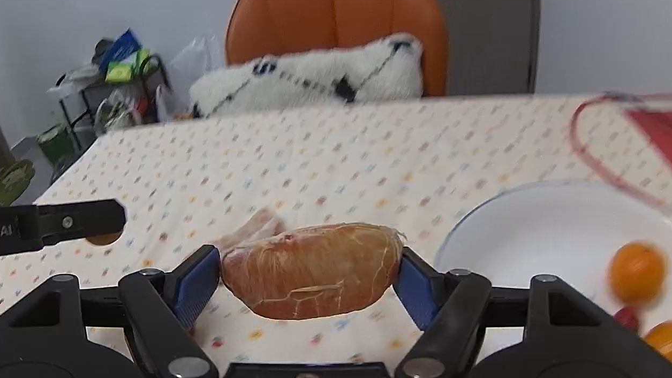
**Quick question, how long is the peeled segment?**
The longest measurement of the peeled segment is around 2.2 inches.

